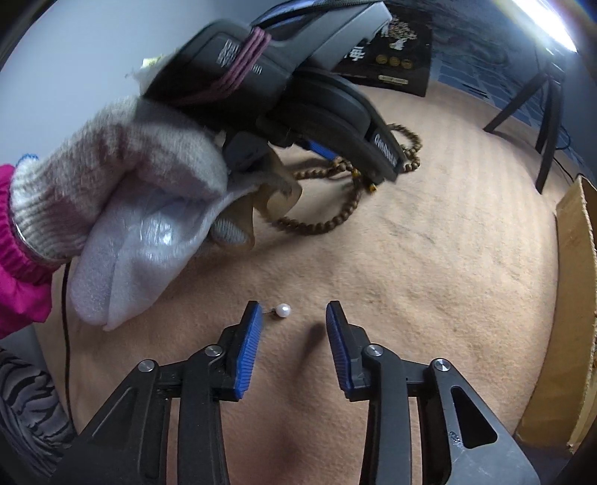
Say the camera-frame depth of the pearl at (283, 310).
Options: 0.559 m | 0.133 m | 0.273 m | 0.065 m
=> 0.133 m
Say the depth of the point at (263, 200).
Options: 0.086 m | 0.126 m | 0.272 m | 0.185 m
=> 0.126 m
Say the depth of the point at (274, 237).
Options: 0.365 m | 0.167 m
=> 0.167 m
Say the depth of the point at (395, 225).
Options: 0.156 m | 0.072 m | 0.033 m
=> 0.156 m
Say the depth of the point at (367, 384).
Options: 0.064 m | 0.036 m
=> 0.064 m
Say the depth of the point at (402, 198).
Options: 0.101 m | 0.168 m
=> 0.168 m
